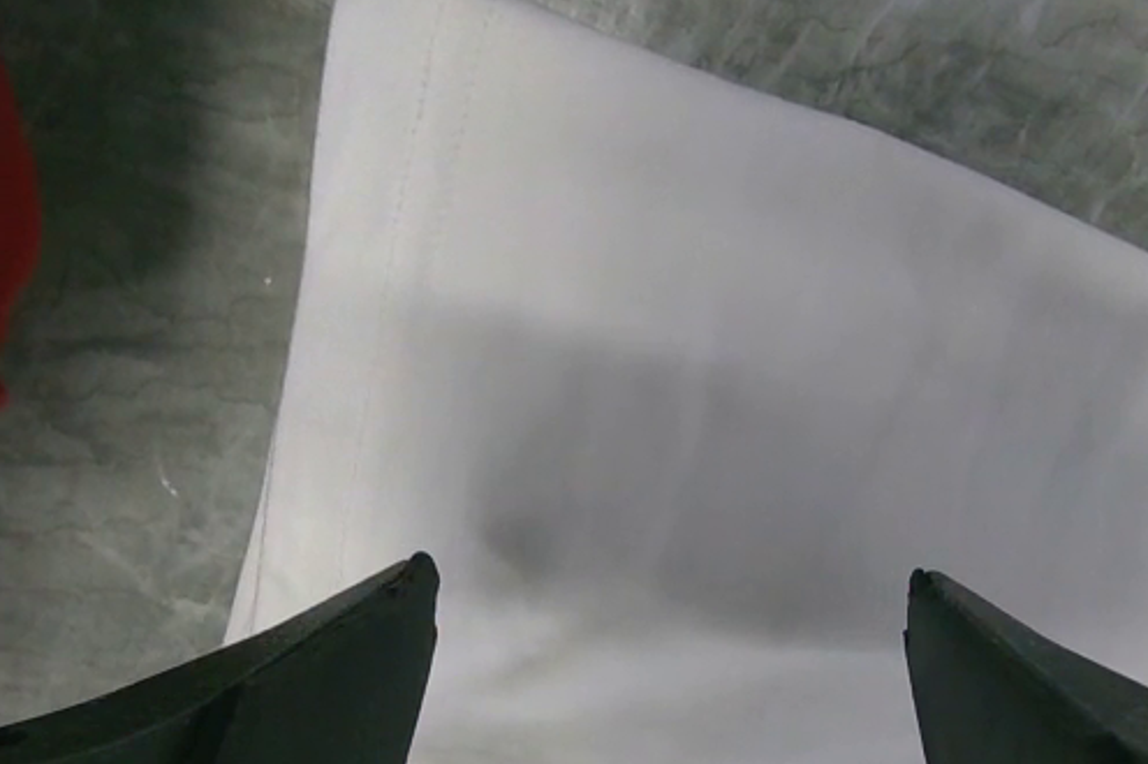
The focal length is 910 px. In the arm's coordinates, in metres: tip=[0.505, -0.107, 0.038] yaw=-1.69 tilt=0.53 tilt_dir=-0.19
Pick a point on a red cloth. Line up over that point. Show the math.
Red cloth: at (10, 265)
Spot straight below the gripper: (669, 530)
Gap right in the image: about -0.083 m
Gap up in the image: about 0.054 m
Image right, in the arm's axes = (cos(yaw), sin(yaw)) = (cos(-1.69), sin(-1.69)) = (-0.119, -0.993)
Image up, in the arm's axes = (-sin(yaw), cos(yaw)) = (0.993, -0.119)
Move = gap right * image right + gap up * image up = -0.083 * (-0.119, -0.993) + 0.054 * (0.993, -0.119) = (0.063, 0.076) m
Goal = tip + move = (0.505, -0.107) + (0.063, 0.076) = (0.568, -0.031) m
Length of the move = sqrt(0.063^2 + 0.076^2) = 0.099 m
Lined up before the move (within 0.02 m)? 0.099 >= 0.02, so no
